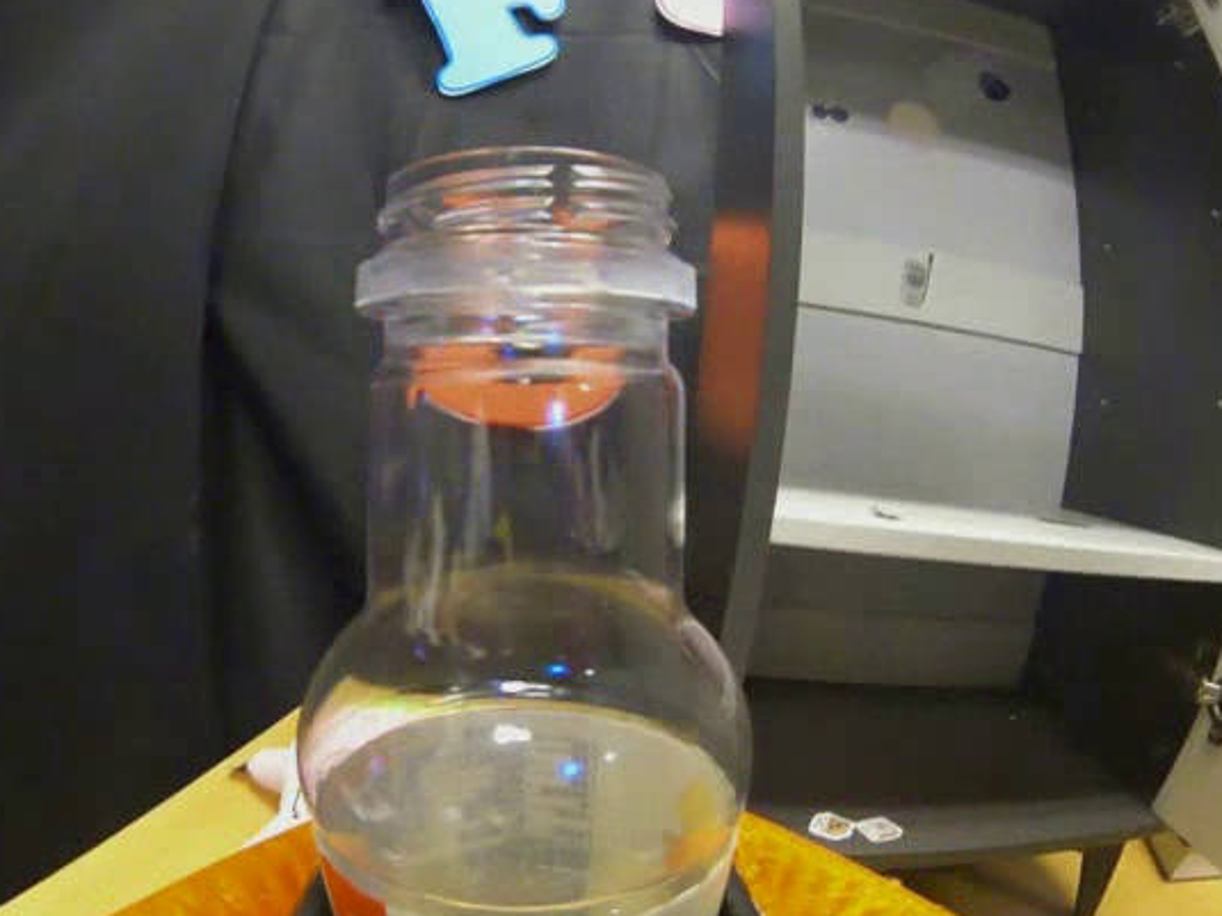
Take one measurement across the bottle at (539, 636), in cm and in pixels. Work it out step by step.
True size ~ 4.9 cm
Edge pixels: (357, 614), (727, 660)
Size in the image = sqrt((727 - 357)**2 + (660 - 614)**2) = 373 px
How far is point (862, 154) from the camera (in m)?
0.51
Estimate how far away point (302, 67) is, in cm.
74.6
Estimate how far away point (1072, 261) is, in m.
0.49
